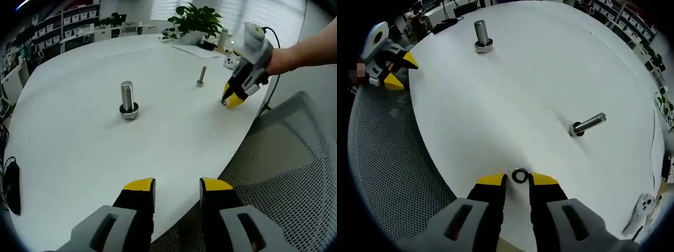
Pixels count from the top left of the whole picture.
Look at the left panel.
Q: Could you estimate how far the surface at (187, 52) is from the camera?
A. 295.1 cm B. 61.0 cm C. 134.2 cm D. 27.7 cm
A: B
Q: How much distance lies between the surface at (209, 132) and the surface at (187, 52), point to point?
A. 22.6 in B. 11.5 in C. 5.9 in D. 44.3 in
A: A
